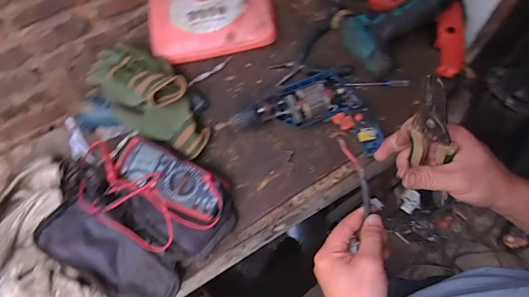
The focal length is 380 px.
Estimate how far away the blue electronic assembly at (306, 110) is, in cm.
69.1
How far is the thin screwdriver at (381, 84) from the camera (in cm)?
72.1
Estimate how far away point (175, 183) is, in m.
0.632
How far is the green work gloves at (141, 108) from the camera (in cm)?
68.3
